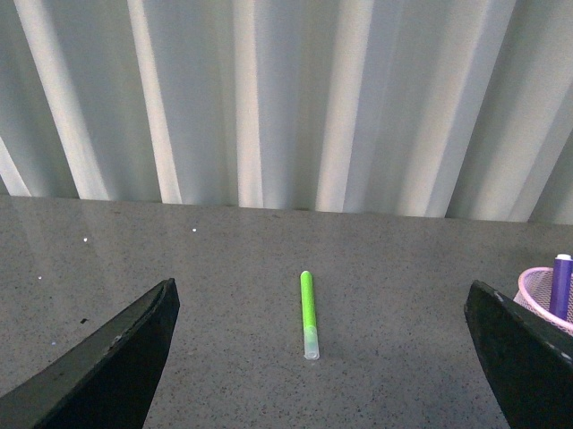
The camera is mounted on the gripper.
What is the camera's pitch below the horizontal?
31 degrees.
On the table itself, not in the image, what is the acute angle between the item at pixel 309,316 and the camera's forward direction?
2 degrees.
